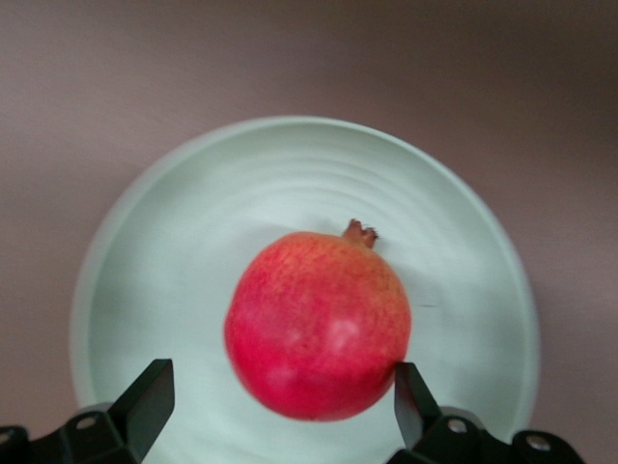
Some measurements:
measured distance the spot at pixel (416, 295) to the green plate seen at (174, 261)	13.4cm
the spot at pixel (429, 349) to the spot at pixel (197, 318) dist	12.9cm
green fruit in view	0
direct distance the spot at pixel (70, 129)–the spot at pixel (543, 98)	26.9cm
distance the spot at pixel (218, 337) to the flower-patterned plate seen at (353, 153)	not in this picture
